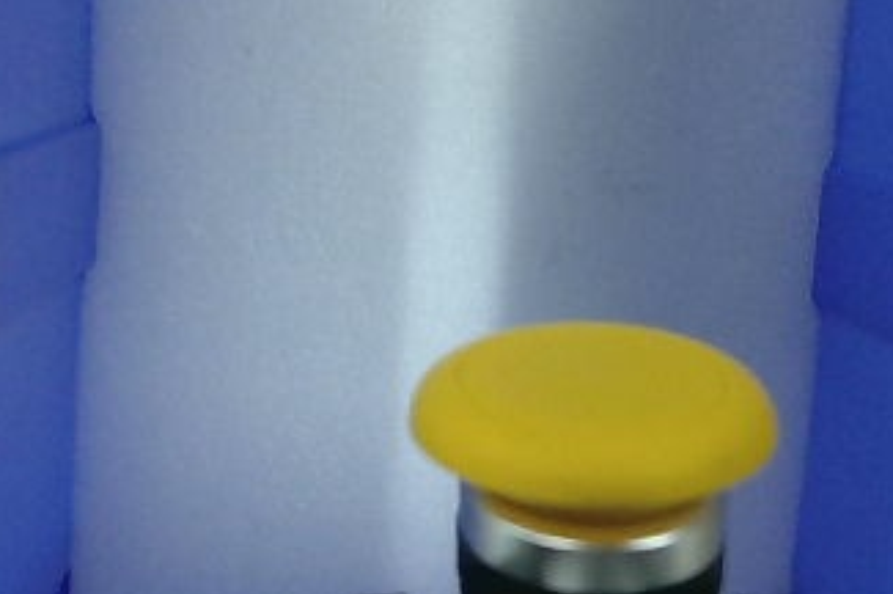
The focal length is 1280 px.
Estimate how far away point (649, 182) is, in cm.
30.2
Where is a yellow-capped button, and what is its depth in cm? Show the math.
Pixel: (594, 430)
Endpoints: (413, 429), (776, 429)
Size in pixels = 776 − 413 = 363 px
True size ≈ 4.1 cm
Distance = focal length × true size / size in pixels = 1280 × 4.1 / 363 = 14.5 cm
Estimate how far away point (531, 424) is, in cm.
13.7
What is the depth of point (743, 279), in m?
0.307
